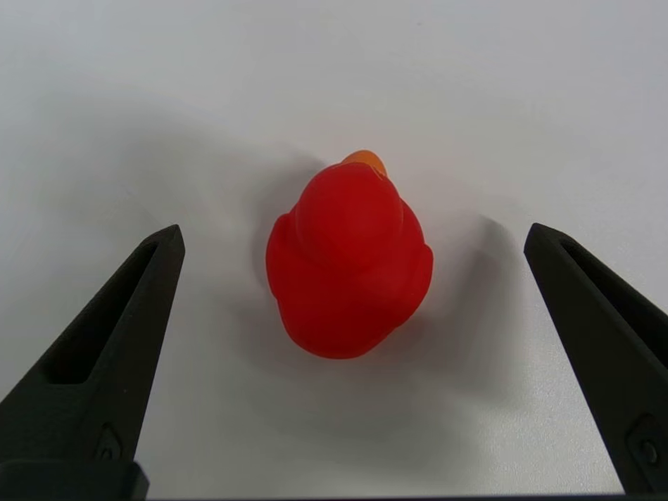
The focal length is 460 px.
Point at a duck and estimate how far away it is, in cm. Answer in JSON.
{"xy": [349, 264], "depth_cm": 11.1}
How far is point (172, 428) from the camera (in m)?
0.144
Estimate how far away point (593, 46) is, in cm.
14.4
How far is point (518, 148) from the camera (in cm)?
14.2
